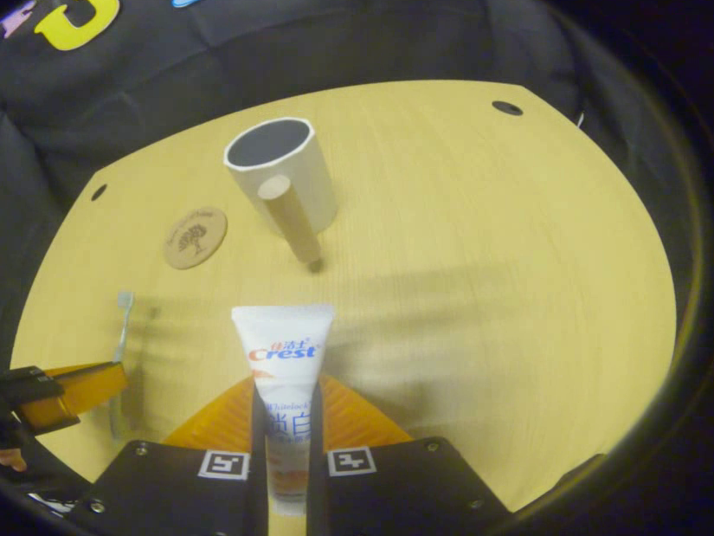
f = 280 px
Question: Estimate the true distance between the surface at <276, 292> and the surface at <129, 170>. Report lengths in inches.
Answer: Approximately 21 in.

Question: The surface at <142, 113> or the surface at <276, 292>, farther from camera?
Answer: The farther one is the surface at <142, 113>.

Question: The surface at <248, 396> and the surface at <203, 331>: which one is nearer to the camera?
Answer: The surface at <248, 396>.

